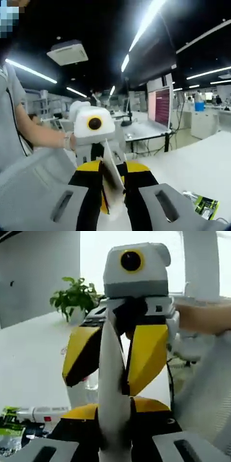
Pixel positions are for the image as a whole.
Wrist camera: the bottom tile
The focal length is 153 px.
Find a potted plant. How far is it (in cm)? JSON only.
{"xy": [73, 296], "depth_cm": 104.9}
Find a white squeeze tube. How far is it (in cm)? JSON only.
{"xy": [113, 364], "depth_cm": 7.5}
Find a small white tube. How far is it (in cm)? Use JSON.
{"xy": [46, 410], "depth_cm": 25.8}
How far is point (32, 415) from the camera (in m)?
0.243
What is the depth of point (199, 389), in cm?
23.9
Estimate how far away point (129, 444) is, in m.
0.072
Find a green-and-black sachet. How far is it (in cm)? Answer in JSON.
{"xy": [10, 421], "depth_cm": 23.7}
